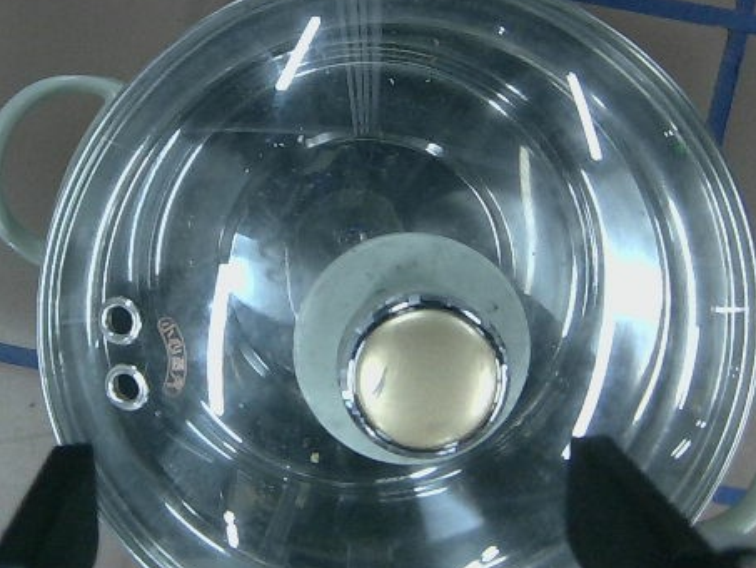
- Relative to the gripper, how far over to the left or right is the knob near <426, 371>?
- Estimate: 2.9 cm right.
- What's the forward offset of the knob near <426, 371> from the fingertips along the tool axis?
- Looks like 4.3 cm.
